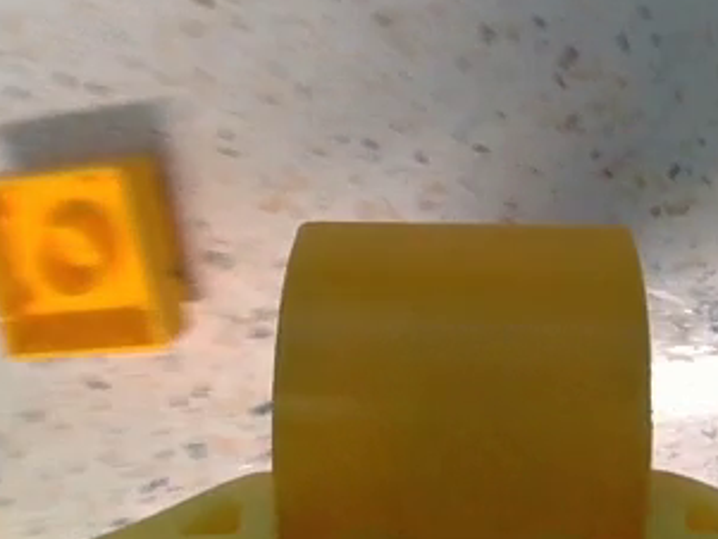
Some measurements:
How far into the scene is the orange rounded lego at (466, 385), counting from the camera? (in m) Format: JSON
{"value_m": 0.078}
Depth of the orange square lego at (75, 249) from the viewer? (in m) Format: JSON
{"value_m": 0.163}
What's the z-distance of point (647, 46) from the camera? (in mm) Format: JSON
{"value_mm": 131}
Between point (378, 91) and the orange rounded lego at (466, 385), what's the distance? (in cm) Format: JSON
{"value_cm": 7.7}
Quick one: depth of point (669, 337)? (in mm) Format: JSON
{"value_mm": 145}
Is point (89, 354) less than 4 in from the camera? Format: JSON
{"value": false}
